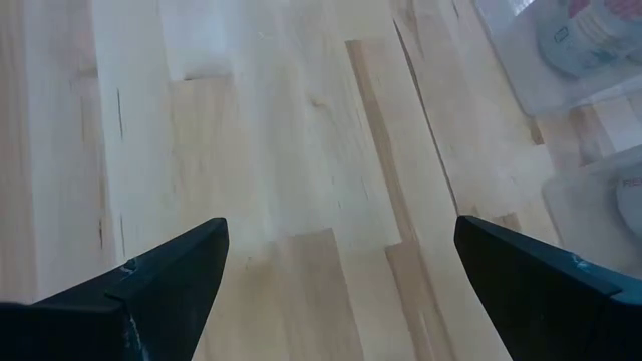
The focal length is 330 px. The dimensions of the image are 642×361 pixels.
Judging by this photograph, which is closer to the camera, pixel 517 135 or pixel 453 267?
pixel 453 267

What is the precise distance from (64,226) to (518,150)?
312mm

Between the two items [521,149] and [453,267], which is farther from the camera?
[521,149]

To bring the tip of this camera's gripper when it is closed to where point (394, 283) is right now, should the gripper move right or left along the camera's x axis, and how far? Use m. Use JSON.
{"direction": "right", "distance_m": 0.039}

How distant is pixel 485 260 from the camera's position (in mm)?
92

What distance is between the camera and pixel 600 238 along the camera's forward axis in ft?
0.765

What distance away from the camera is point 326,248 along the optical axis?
21.1 cm

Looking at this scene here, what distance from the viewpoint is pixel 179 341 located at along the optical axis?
0.251ft

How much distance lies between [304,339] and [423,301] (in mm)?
80

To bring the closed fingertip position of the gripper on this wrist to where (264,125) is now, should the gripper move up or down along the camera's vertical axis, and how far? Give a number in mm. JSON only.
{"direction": "up", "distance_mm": 56}

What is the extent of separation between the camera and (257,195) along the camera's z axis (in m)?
0.214

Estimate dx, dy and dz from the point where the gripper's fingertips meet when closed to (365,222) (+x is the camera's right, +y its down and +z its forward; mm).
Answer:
(21, 10, 109)

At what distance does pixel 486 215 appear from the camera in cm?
22.9

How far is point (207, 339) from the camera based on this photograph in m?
0.191

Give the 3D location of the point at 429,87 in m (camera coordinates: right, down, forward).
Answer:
(0.085, -0.070, 0.247)

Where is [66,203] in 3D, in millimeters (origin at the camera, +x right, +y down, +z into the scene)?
(-156, 15, 200)

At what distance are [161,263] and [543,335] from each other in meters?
0.087

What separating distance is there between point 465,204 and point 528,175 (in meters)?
0.056

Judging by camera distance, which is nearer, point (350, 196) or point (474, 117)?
point (350, 196)

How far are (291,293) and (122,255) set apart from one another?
4.15 inches

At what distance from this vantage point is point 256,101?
0.753 feet

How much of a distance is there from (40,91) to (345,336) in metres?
0.254

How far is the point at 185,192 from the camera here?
210 mm

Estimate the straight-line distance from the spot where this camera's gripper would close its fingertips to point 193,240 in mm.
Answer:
49

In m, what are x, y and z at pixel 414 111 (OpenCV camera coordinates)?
(0.071, -0.050, 0.241)
